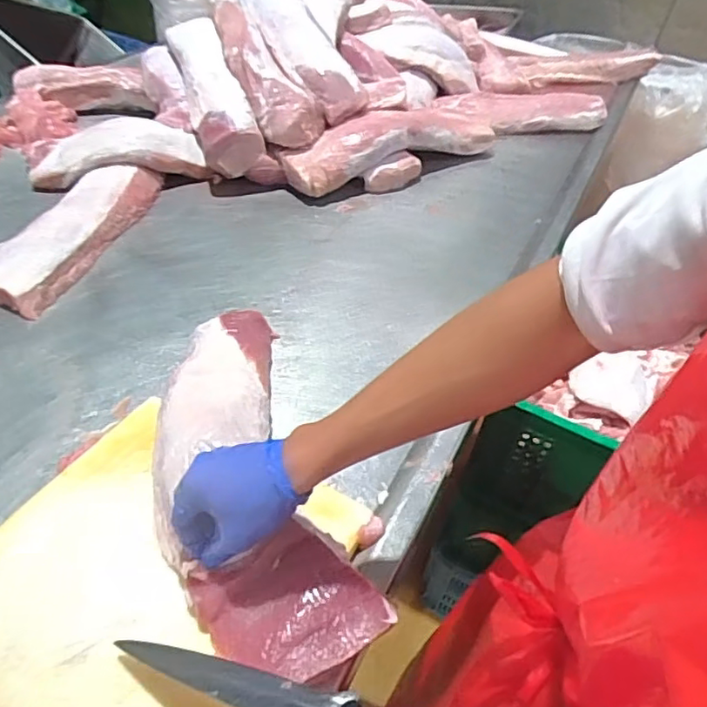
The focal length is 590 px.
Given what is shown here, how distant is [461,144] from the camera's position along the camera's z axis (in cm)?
125.5

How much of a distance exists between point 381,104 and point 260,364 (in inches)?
28.19

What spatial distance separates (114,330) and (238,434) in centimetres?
32.4

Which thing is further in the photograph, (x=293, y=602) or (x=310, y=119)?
(x=310, y=119)

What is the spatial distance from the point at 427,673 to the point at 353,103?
0.973 meters

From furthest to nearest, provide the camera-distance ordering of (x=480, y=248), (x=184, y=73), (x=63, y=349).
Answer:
(x=184, y=73) > (x=480, y=248) > (x=63, y=349)

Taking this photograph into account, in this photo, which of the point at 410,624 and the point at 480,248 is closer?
the point at 480,248

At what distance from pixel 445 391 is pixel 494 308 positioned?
68 mm

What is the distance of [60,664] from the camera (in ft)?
1.590

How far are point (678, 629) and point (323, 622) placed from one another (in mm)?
344

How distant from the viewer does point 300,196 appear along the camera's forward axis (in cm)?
113.5

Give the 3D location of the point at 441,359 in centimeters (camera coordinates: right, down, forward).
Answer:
(6.4, 0.4, 42.2)

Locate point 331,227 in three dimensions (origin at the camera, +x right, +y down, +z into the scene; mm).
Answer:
(-40, -226, 1056)

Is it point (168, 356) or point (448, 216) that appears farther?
point (448, 216)

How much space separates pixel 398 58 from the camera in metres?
1.367

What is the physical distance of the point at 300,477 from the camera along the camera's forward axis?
0.451 m

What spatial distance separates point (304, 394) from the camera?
2.468 feet

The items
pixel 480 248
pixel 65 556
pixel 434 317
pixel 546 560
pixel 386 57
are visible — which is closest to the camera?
pixel 546 560

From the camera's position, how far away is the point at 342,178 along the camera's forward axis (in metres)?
1.113

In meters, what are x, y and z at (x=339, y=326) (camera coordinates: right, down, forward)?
(-0.021, -0.040, 0.851)

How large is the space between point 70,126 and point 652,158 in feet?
5.915

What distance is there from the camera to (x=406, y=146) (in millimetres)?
1165

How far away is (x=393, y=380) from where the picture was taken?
0.441 meters
